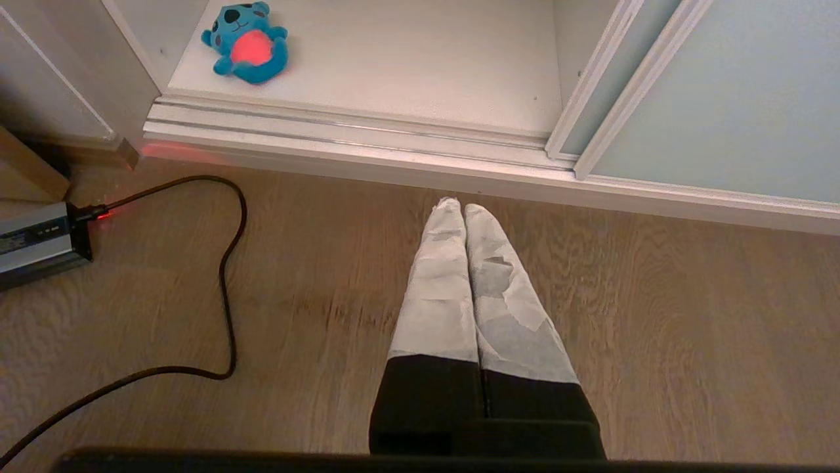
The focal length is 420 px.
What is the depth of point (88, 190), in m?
0.775
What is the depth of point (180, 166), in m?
0.810
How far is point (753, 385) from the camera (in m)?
0.715
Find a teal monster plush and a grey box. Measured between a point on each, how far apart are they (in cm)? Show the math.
Teal monster plush: pixel (248, 43), depth: about 75.9 cm
Grey box: pixel (36, 243), depth: about 67.2 cm
Offset in the image plane: about 47.4 cm
Depth offset = 75.9 - 67.2 = 8.7 cm
Straight-line distance = sqrt(offset in the image plane^2 + depth offset^2) = sqrt(47.4^2 + 8.7^2) = 48.2 cm
